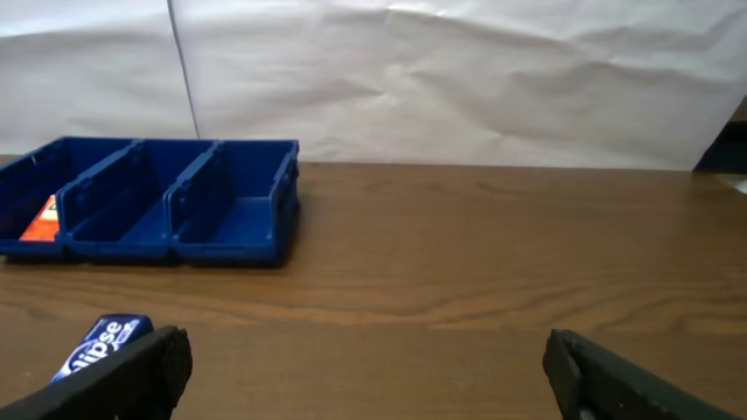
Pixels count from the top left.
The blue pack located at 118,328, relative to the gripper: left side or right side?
For the blue pack located at 118,328, it's left.
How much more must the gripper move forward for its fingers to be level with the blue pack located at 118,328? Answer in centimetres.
13.4cm from the fingertips.
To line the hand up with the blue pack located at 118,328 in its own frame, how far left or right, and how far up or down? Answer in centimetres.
Shift 19.4cm left and 13.8cm down.
